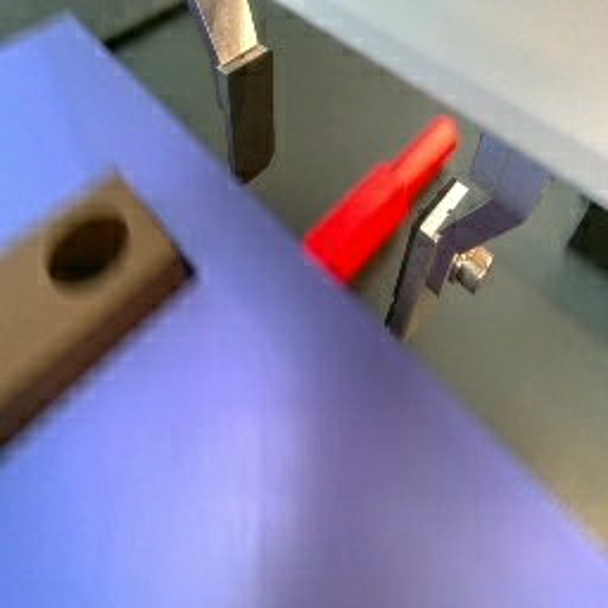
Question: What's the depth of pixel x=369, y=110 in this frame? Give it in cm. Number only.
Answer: 21.5

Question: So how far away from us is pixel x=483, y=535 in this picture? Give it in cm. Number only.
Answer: 6.6

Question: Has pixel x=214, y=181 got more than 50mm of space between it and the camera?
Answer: yes

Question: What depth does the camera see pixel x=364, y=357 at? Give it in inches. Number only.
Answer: 3.3

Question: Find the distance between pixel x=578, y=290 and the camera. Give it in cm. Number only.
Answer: 15.6

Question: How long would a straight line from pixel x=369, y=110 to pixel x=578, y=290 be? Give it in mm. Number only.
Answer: 126

